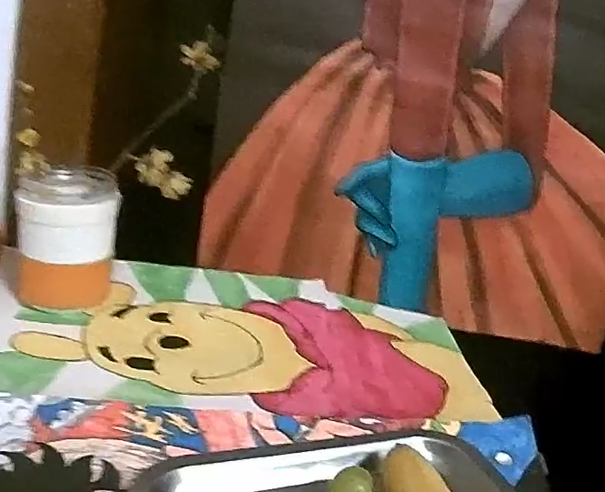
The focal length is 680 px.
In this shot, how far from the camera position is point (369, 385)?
19.36 inches

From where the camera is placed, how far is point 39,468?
325 mm

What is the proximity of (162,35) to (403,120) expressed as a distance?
1.000 feet

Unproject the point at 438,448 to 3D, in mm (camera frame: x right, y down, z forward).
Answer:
(82, 117, 382)

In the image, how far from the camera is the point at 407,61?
799mm

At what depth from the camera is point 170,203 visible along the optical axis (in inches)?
32.77

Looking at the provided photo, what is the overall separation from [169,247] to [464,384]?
1.496 ft

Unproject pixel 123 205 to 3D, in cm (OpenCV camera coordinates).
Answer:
(-22.1, -5.5, 82.8)

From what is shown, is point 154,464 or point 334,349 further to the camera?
point 334,349

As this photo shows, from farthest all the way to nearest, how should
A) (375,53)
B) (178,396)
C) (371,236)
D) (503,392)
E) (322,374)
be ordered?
1. (503,392)
2. (371,236)
3. (375,53)
4. (322,374)
5. (178,396)

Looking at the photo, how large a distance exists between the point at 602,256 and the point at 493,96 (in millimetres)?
273

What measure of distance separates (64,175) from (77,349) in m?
0.149

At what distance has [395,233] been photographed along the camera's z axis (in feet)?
2.816

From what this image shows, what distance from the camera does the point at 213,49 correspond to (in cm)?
78.4

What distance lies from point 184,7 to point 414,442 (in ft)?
1.938

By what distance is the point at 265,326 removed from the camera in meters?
0.550

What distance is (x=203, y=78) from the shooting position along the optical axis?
0.791 m

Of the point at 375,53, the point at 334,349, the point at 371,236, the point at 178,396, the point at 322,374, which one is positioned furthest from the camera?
the point at 371,236

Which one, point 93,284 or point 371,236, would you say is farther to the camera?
point 371,236

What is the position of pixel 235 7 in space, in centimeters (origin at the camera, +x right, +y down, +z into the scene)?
(-7.3, -28.6, 76.7)

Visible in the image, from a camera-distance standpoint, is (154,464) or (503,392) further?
(503,392)

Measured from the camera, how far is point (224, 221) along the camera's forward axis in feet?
2.768

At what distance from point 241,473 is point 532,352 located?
686 mm
